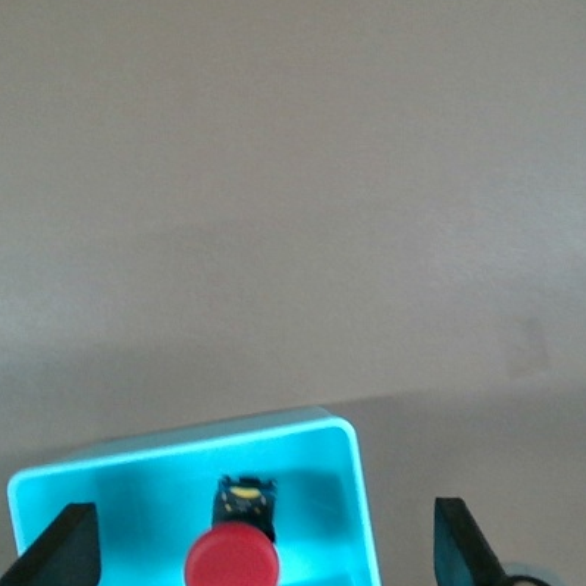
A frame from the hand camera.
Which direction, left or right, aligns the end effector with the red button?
Left
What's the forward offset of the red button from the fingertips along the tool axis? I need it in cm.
Approximately 5.4 centimetres
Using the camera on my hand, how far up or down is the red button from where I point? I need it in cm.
Down: 5.0 centimetres
